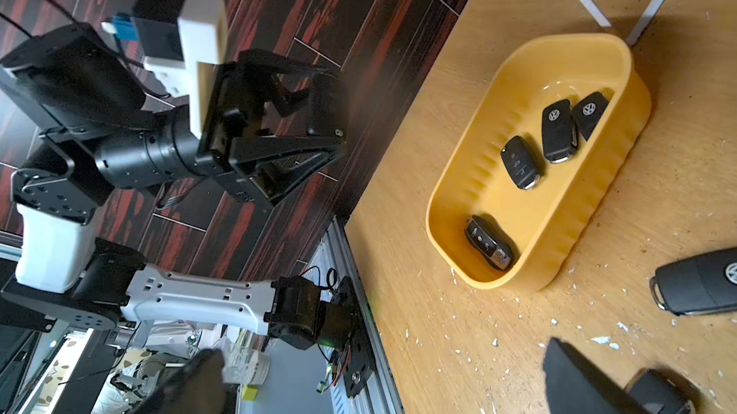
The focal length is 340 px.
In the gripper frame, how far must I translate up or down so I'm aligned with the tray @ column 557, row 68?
Up by 0.012 m.
